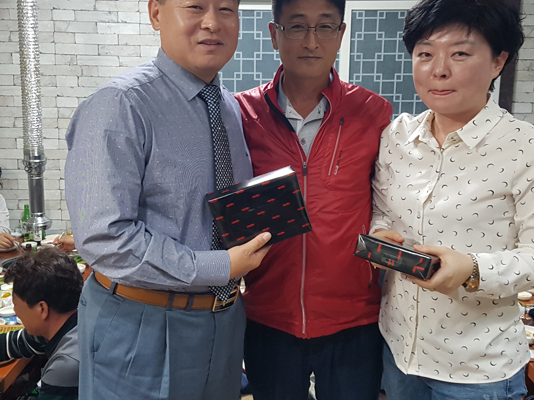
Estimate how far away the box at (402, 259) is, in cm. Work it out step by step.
Edge pixels: (356, 244), (436, 270)
Physical span: about 13.5 cm
Span in the image = sqrt((436 - 356)^2 + (270 - 244)^2) = 84 px
Focal length: about 660 px
Distance = focal length * physical span / span in the image = 660 * 13.5 / 84 = 106.1 cm
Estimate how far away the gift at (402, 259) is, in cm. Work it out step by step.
Edge pixels: (355, 244), (436, 270)
Physical span: about 13.5 cm
Span in the image = sqrt((436 - 355)^2 + (270 - 244)^2) = 85 px
Distance = focal length * physical span / span in the image = 660 * 13.5 / 85 = 104.8 cm
